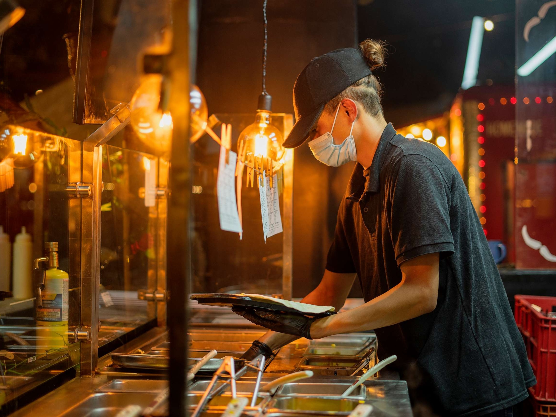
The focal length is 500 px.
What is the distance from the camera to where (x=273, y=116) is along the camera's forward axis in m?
2.82

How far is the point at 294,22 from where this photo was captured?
10.4 ft

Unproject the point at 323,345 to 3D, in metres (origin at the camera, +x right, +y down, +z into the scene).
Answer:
(0.21, 0.62, 2.28)

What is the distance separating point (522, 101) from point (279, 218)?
2.03 metres

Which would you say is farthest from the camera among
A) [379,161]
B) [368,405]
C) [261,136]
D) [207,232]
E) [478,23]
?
[478,23]

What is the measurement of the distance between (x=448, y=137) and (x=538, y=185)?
3526 millimetres

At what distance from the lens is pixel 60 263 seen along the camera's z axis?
179 cm

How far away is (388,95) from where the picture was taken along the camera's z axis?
7286mm

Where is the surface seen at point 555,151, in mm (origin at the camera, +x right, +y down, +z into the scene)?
(1923, -392, 3445)

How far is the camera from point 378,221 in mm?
1815

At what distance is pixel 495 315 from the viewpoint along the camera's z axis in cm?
169

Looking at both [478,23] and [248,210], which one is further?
[478,23]

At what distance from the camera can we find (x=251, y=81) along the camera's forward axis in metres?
3.14

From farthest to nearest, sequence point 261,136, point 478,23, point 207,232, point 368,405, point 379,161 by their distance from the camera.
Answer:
point 478,23, point 207,232, point 261,136, point 379,161, point 368,405

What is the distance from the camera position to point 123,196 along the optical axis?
89.8 inches

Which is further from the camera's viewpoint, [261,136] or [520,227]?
[520,227]

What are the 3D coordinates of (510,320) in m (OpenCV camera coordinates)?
(0.84, 0.41, 1.80)

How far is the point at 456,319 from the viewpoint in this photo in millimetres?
1653

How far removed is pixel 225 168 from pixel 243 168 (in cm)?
9

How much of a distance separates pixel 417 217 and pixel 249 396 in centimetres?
72

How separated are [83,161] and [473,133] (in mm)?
4934

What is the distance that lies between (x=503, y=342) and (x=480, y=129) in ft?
14.6

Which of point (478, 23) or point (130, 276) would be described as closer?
point (130, 276)
